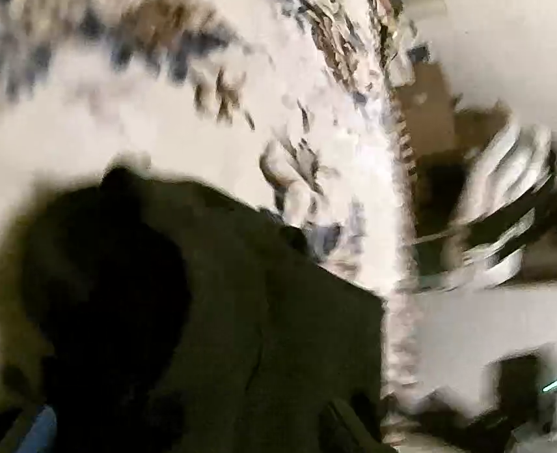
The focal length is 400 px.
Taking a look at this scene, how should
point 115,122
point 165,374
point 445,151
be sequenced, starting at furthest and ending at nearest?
point 445,151, point 115,122, point 165,374

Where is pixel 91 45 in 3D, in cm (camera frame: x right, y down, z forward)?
(-9.4, -10.3, 18.4)

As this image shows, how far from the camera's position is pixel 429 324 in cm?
242.9

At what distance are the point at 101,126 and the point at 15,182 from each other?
5.8 cm

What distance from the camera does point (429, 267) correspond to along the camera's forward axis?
184.1cm

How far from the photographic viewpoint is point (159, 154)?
0.219 metres

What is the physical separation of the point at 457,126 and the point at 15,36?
2135mm

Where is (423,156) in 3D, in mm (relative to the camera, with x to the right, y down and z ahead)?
(733, -362, 1890)

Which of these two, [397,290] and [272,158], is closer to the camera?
[272,158]

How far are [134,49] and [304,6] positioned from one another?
1.150 feet

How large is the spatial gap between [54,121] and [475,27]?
199.5 centimetres

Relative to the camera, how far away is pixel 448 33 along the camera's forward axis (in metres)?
1.654

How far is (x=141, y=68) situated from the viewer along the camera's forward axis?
0.214m

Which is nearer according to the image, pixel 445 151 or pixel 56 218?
pixel 56 218

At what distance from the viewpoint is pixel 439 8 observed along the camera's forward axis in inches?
57.52

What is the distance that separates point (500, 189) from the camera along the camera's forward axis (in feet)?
5.223

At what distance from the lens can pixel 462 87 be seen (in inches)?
77.54

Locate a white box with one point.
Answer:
(541, 336)
